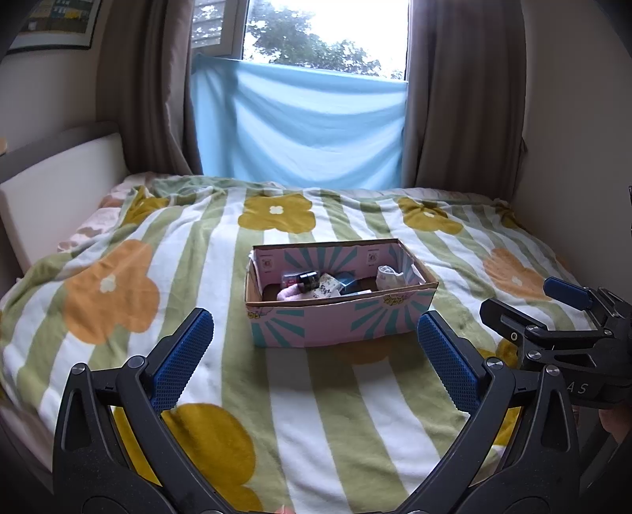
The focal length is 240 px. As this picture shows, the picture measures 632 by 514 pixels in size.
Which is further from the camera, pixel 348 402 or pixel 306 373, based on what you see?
pixel 306 373

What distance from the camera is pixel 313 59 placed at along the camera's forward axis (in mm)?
963

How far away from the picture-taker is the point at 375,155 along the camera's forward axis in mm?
1218

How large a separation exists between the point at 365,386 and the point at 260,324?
0.196m

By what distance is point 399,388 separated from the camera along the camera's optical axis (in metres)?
0.327

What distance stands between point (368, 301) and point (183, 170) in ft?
3.234

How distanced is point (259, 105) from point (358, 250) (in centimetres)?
94.1

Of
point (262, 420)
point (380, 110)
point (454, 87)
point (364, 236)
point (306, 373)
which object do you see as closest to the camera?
point (262, 420)

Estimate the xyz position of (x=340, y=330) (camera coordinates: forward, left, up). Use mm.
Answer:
(379, -38, -145)

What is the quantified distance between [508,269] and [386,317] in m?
0.537

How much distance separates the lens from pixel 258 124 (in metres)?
1.086

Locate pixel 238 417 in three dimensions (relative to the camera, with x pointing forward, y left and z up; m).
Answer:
(0.266, 0.111, -0.251)

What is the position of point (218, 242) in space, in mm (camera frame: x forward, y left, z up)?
(574, 245, -4)

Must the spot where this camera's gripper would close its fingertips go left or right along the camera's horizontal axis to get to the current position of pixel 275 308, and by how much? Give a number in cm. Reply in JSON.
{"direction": "left", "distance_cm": 5.9}

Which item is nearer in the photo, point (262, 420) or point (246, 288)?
point (262, 420)

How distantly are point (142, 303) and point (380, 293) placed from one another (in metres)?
0.457

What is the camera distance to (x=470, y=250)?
65.8cm

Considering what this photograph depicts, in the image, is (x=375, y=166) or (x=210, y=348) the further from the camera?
(x=375, y=166)

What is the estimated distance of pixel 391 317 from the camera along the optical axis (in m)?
0.389

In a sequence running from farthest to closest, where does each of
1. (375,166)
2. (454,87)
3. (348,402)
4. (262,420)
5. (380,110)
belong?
1. (375,166)
2. (380,110)
3. (454,87)
4. (348,402)
5. (262,420)

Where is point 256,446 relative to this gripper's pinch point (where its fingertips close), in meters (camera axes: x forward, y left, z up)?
(0.101, 0.081, -0.240)

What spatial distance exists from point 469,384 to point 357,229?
0.712 meters

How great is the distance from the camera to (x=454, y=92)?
2.831ft

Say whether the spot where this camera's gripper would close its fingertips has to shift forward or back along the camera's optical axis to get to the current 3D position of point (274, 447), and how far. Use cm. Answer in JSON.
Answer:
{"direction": "forward", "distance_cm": 10.5}

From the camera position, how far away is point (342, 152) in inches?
47.16

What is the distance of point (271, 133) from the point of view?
111.6 cm

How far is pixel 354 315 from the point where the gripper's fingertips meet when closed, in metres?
0.258
